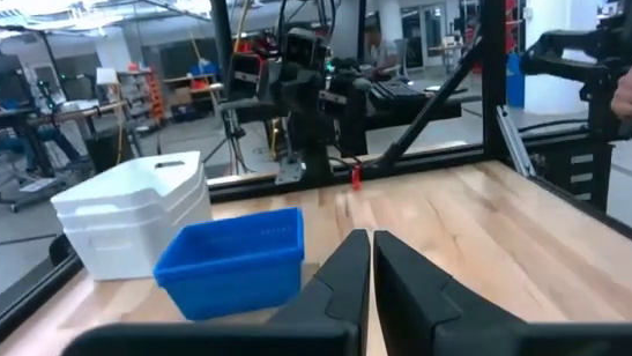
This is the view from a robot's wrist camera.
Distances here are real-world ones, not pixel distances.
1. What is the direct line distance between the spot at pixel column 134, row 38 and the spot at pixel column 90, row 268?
approx. 4.76 metres
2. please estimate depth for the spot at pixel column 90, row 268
approx. 0.52 metres
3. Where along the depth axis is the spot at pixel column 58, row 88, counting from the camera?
approx. 4.48 metres
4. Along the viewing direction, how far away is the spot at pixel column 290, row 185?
approx. 0.74 metres
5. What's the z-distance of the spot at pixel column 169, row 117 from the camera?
approx. 4.59 metres
